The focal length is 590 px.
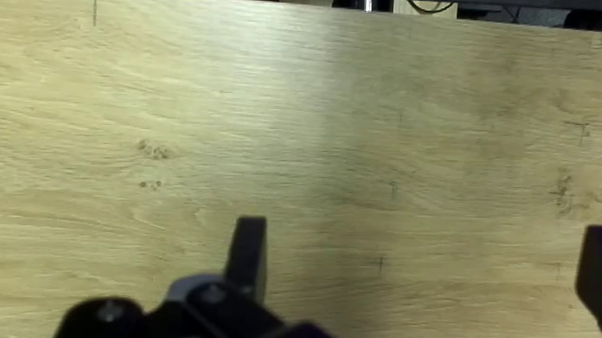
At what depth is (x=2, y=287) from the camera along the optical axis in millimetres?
453

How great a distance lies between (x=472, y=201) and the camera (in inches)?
18.72

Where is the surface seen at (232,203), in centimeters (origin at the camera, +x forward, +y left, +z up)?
(45.7, 5.4, -2.7)

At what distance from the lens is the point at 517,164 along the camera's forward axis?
1.553 ft

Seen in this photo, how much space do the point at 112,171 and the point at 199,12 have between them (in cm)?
13.5

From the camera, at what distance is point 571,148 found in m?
0.476

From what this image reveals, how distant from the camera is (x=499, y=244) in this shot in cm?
48.4

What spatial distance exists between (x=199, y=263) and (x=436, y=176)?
0.200m

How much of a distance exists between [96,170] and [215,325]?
368 millimetres

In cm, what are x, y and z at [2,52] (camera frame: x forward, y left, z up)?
(42.2, 21.3, 8.3)

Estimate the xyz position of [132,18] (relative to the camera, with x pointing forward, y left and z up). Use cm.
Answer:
(42.7, 12.1, 10.9)

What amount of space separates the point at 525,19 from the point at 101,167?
0.399m

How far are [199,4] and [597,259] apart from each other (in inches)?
13.83

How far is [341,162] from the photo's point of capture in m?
0.460

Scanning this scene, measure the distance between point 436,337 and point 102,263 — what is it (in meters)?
0.280

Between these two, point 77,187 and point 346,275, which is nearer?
point 77,187

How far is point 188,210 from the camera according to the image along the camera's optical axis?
1.491 feet

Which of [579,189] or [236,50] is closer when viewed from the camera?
[236,50]

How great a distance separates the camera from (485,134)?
467 mm

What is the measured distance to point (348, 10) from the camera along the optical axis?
441 millimetres
